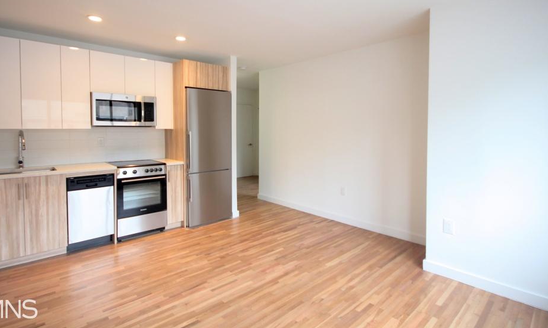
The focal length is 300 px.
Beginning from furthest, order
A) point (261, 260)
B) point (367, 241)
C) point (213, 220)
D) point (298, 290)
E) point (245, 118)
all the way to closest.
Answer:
point (245, 118)
point (213, 220)
point (367, 241)
point (261, 260)
point (298, 290)

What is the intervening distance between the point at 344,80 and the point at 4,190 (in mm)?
4263

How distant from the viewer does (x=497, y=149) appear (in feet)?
8.60

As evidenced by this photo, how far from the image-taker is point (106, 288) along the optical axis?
2610 millimetres

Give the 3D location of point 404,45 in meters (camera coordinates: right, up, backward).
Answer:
(1.61, 1.47, -3.74)

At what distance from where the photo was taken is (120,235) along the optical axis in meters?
3.69

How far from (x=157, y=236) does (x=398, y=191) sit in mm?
3205

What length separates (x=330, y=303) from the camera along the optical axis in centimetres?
245

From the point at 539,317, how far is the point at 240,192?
5126 millimetres

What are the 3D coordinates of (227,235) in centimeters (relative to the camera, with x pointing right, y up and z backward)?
(-61, -95, -396)

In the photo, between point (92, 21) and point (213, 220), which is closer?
point (92, 21)

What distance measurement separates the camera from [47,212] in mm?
3139

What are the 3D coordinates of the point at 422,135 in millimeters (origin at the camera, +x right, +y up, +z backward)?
(1773, 348, -3644)

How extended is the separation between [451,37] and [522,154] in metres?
1.20

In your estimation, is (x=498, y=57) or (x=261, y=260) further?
(x=261, y=260)

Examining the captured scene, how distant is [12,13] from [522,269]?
5184mm

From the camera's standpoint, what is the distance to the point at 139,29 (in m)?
3.30

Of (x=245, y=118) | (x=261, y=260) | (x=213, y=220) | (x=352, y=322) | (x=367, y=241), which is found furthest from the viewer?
(x=245, y=118)

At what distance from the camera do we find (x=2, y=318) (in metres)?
2.17

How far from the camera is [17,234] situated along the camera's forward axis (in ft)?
9.76

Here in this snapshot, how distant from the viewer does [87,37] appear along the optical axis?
11.7ft

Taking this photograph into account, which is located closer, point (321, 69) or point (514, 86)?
point (514, 86)

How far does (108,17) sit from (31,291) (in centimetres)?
263
